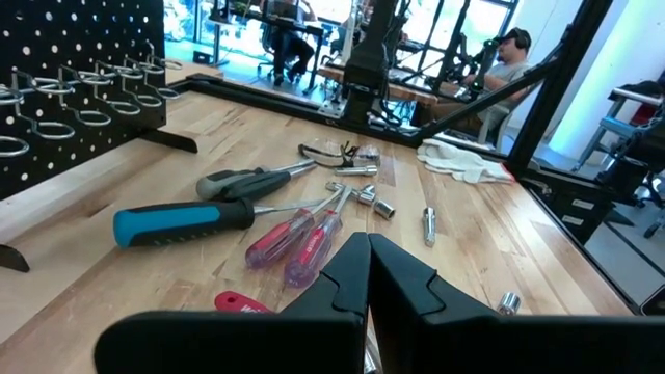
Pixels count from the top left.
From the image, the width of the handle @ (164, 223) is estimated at 1.4 inches.
